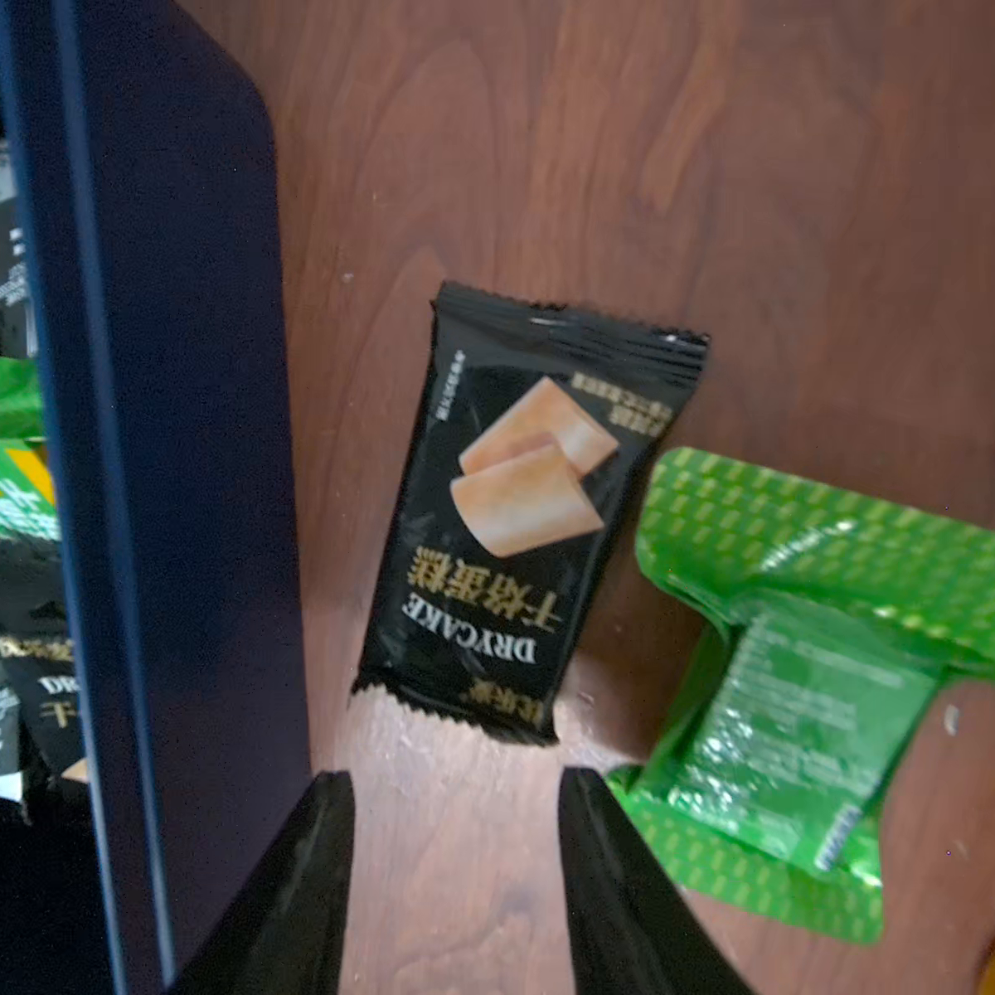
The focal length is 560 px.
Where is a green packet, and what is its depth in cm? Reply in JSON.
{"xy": [860, 599], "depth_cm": 10.0}
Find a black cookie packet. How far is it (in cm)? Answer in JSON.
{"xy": [555, 395], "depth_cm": 10.7}
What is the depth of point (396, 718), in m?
0.135
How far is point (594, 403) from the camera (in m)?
0.107
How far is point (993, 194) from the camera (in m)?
0.099
